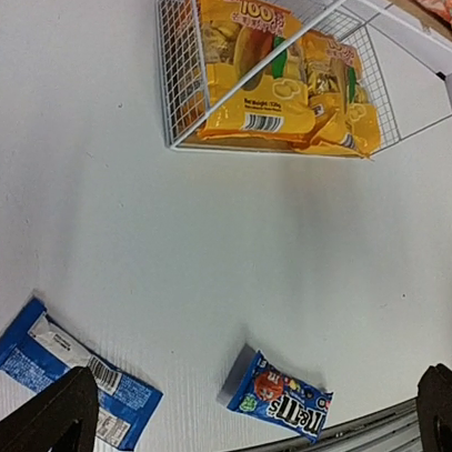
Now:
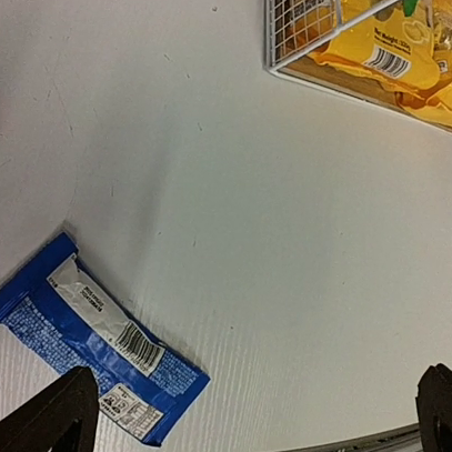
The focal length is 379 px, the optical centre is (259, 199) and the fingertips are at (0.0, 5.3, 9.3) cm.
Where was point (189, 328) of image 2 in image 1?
[138, 356]
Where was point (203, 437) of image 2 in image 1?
[168, 441]
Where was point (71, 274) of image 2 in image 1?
[44, 327]
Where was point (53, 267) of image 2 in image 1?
[31, 323]
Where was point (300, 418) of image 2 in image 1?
[248, 419]
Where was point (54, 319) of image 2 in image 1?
[38, 360]
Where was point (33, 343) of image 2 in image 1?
[25, 380]
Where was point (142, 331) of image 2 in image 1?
[103, 362]
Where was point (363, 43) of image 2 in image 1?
[236, 114]
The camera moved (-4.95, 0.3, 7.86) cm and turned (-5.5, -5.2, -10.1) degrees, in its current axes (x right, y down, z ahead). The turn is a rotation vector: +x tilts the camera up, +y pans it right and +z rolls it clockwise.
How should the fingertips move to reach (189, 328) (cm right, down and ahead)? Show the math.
In image 1: (138, 356)
Lens distortion: too large to triangulate
Estimated depth ≈ 23.7 cm
Right of the camera ≈ -4.6 cm
Down from the camera ≈ 8.5 cm
From the fingertips = (right, down, depth) − fingertips = (-4.6, 8.5, 23.7) − (0.0, 5.3, 9.3) = (-4.6, 3.2, 14.4) cm
Between the fingers? no
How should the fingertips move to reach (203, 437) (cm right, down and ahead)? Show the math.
In image 1: (168, 441)
Lens distortion: too large to triangulate
Estimated depth ≈ 23.2 cm
Right of the camera ≈ -4.0 cm
Down from the camera ≈ 17.0 cm
From the fingertips = (right, down, depth) − fingertips = (-4.0, 17.0, 23.2) − (0.0, 5.3, 9.3) = (-4.0, 11.7, 13.9) cm
Between the fingers? no
